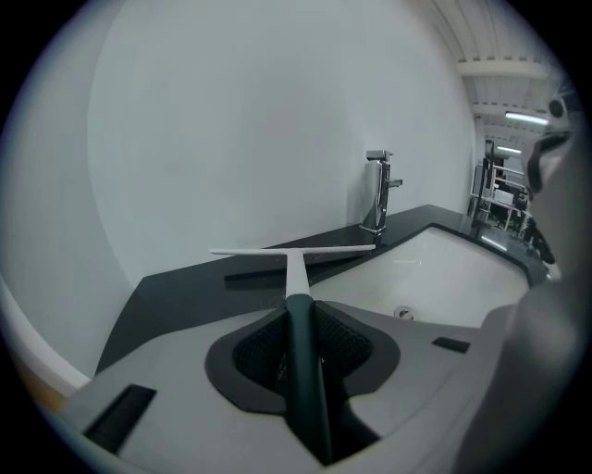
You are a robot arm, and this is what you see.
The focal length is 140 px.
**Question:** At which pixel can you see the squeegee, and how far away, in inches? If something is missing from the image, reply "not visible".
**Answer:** 297,273, 5.2 inches

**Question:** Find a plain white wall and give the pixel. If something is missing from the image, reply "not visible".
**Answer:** 232,120

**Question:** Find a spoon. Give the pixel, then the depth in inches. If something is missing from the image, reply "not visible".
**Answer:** not visible

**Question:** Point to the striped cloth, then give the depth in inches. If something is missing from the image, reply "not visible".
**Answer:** not visible

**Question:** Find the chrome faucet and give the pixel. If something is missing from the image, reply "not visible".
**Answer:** 376,198

